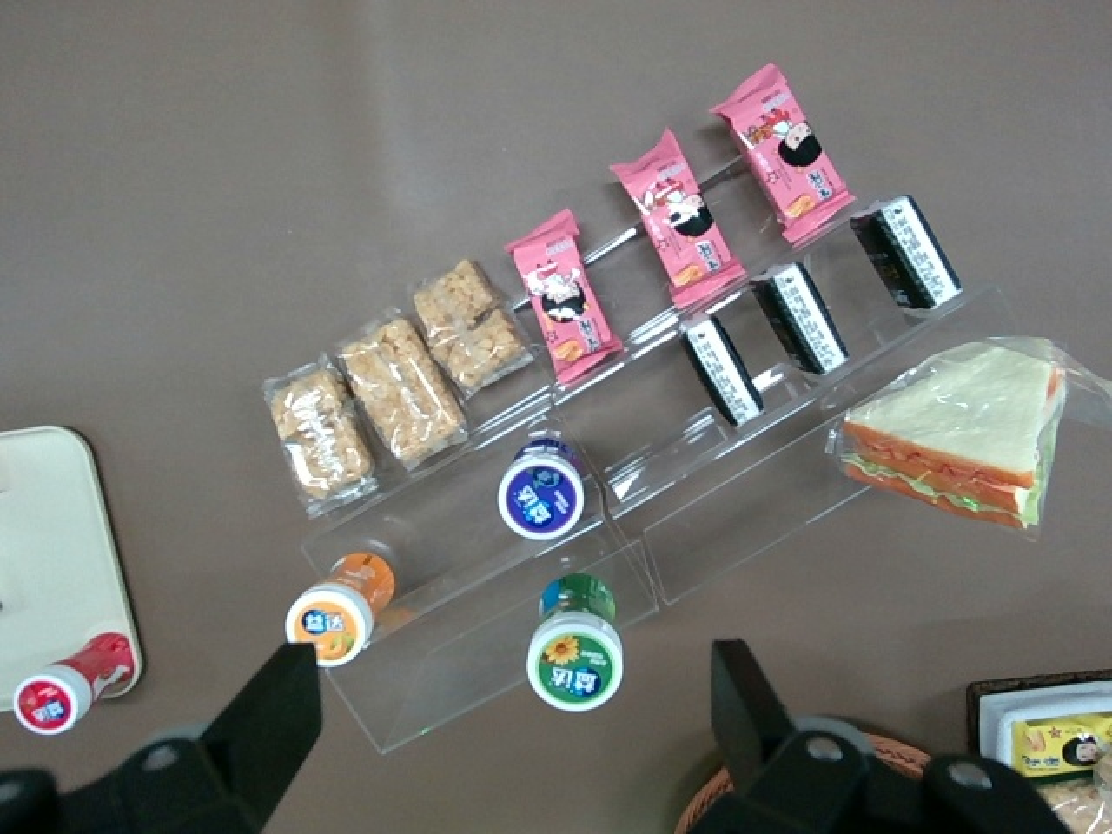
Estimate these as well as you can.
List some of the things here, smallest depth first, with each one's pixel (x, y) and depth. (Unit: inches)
1. wrapped sandwich: [972, 430]; 14.2 in
2. white bottle green lid: [574, 661]; 15.0 in
3. white bottle green lid: [334, 617]; 17.6 in
4. pink snack packet: [767, 122]; 19.5 in
5. pink snack packet: [697, 261]; 20.0 in
6. pink snack packet: [577, 336]; 20.5 in
7. white bottle red label: [56, 697]; 22.0 in
8. yellow snack packet: [1060, 746]; 22.6 in
9. clear plastic tray: [735, 496]; 23.7 in
10. clear plastic tray: [468, 652]; 24.8 in
11. white cutting board: [61, 584]; 25.0 in

